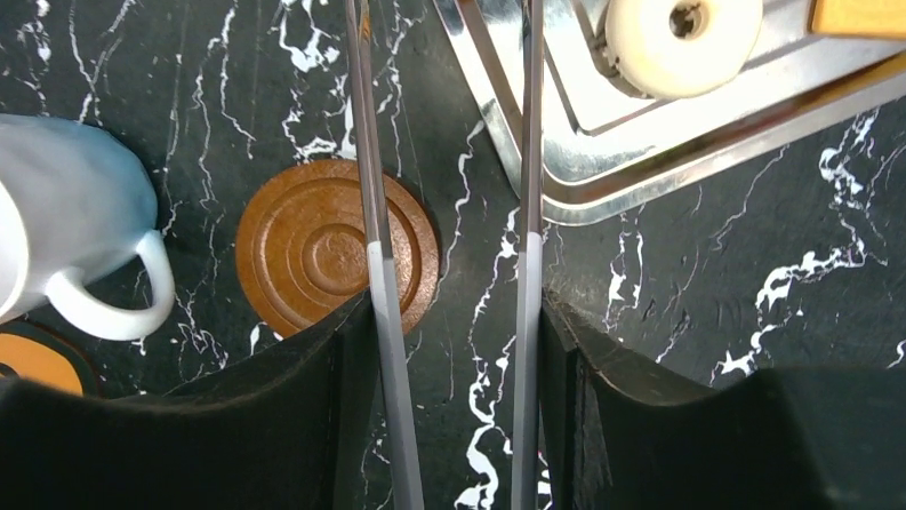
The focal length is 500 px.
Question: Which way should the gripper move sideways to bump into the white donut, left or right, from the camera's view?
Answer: right

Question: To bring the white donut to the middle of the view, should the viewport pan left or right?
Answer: right

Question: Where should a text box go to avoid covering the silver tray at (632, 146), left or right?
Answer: left

